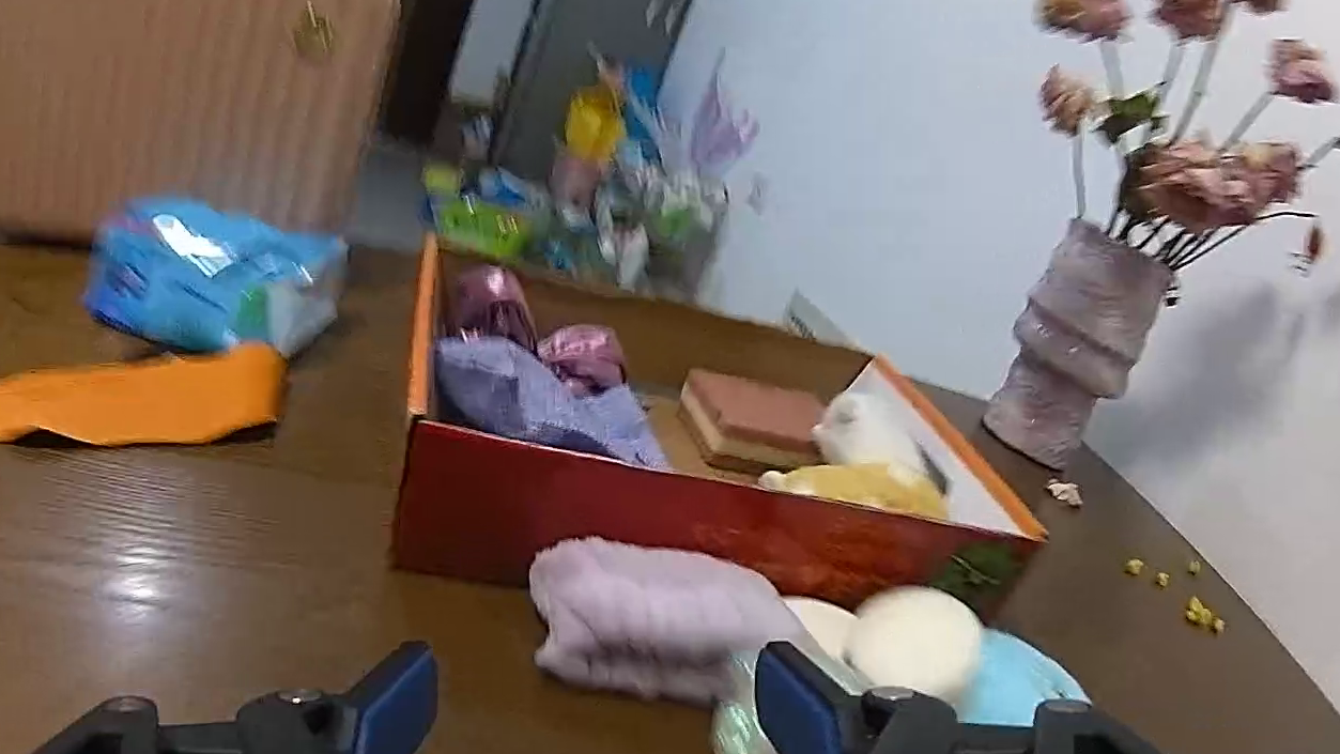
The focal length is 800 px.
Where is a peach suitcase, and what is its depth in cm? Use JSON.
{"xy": [203, 49], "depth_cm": 41.1}
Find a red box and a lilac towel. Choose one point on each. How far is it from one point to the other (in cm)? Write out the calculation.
Red box: pixel (482, 503), depth ≈ 30.4 cm
Lilac towel: pixel (648, 624), depth ≈ 28.0 cm
Difference in the image plane ≈ 7.5 cm
Depth difference = 30.4 − 28.0 = 2.4 cm
Distance = √(difference in the image plane² + depth difference²) = √(7.5² + 2.4²) = 7.9 cm
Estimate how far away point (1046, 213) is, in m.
1.015
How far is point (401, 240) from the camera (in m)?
2.915
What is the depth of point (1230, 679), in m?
0.466
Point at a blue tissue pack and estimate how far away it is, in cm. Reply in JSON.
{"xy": [185, 276], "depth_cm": 38.7}
